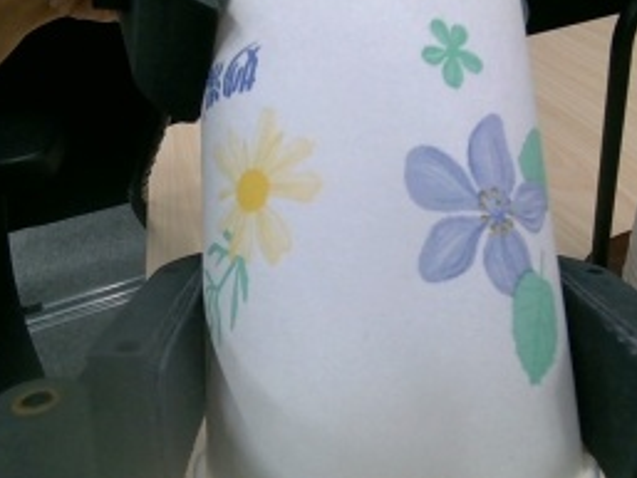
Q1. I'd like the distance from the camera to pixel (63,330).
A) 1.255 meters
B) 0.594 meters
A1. A

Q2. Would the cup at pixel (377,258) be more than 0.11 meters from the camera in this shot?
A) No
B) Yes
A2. A

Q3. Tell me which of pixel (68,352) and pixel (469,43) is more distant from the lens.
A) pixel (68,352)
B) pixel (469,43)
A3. A

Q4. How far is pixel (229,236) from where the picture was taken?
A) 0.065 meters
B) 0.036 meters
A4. A

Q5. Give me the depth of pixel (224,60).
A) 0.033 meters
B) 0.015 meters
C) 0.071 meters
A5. C

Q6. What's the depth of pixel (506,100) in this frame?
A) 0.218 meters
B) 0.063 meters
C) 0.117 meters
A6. B

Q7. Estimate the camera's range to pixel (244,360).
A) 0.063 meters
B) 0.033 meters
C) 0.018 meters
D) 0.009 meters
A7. A

